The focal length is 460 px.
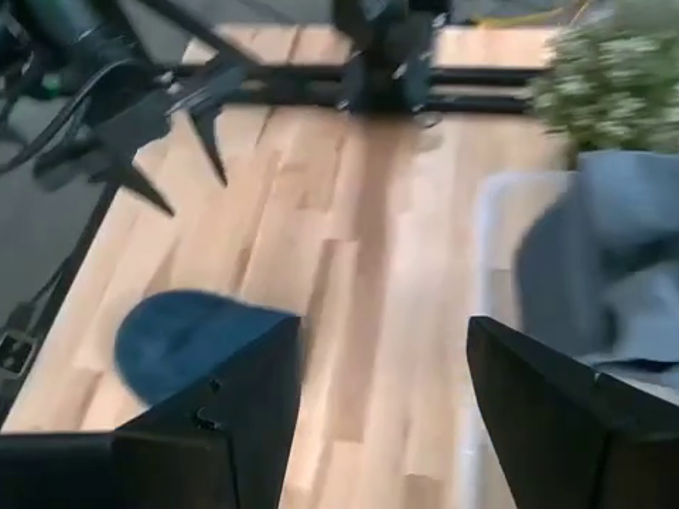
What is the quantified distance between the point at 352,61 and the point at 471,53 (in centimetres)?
18.9

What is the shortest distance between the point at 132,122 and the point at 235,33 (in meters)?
0.56

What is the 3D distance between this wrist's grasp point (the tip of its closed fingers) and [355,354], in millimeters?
407

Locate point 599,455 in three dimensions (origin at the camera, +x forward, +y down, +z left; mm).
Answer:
(60, 27, -34)

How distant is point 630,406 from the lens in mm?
63

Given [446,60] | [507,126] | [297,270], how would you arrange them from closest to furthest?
[297,270] < [507,126] < [446,60]

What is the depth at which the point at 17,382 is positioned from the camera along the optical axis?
53.5cm

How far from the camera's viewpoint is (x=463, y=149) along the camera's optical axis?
62.1 cm

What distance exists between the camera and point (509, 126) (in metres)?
0.63

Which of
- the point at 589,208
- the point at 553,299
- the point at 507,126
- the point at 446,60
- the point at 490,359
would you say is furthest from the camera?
the point at 446,60

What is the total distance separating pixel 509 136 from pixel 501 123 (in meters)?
0.03

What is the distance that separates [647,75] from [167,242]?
0.56m

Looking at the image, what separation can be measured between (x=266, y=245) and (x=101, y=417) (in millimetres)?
270

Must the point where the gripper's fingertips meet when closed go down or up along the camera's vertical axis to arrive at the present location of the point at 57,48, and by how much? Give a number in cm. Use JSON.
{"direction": "up", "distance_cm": 16.8}

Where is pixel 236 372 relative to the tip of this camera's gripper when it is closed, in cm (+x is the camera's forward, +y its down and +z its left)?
(-3.4, 0.1, 3.0)

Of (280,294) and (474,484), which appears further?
(280,294)

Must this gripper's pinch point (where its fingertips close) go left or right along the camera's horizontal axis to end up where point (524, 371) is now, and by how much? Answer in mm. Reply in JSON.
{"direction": "right", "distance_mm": 19}

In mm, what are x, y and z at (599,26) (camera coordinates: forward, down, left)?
(421, -213, -242)

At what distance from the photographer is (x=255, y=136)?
2.248 feet

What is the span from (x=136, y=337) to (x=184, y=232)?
6.63 inches

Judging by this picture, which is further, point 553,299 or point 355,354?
point 355,354

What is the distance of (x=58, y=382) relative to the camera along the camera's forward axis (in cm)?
53.7

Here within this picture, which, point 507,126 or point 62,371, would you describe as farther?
point 507,126

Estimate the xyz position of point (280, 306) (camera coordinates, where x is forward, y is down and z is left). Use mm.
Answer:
(546, 61, 69)

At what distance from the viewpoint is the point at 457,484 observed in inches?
16.93

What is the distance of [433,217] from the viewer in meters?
0.58

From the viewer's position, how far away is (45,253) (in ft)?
2.07
